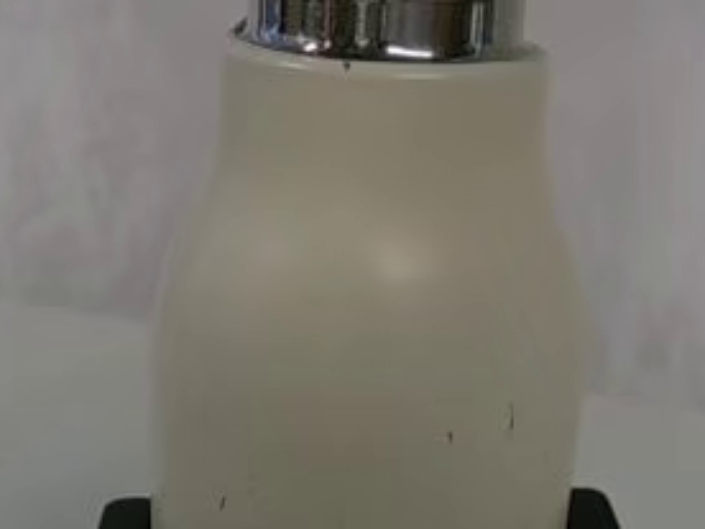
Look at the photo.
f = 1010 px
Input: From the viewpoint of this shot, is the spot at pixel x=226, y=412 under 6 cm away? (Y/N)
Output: N.
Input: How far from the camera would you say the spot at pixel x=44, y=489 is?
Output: ~40.2 cm.
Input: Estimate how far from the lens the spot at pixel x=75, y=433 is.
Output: ~44.5 cm.
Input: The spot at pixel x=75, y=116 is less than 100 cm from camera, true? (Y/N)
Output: Y.
